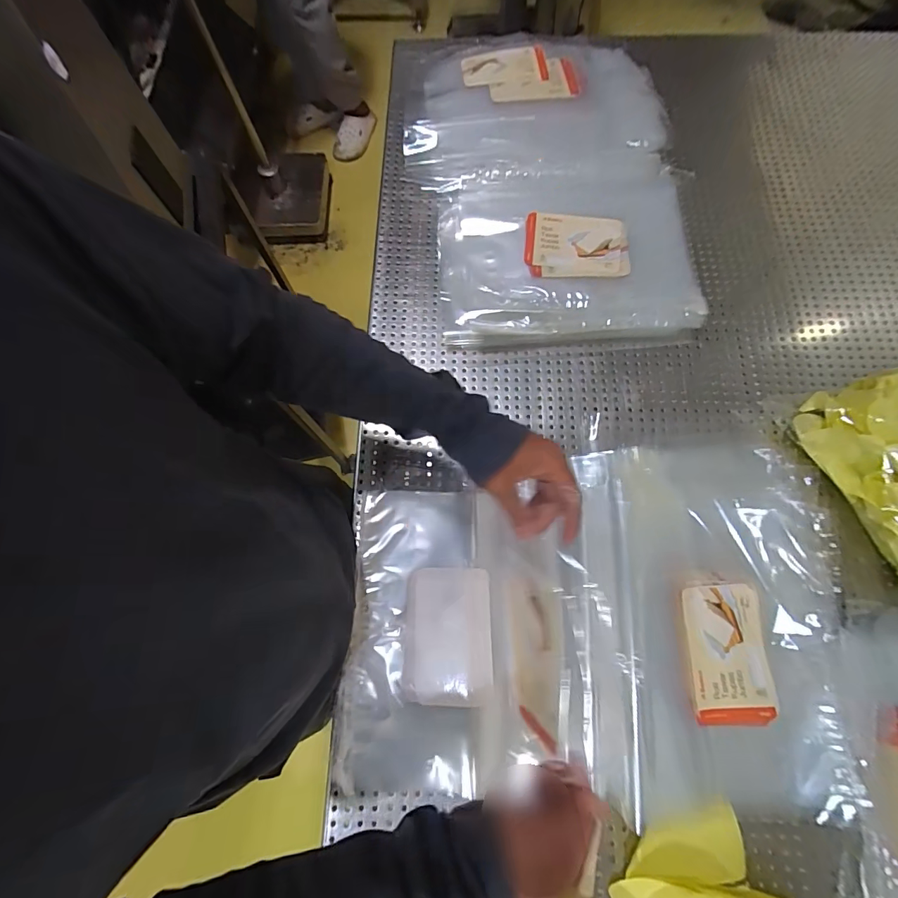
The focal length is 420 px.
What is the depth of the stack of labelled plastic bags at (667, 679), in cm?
44.2
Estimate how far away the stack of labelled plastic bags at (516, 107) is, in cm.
63.8
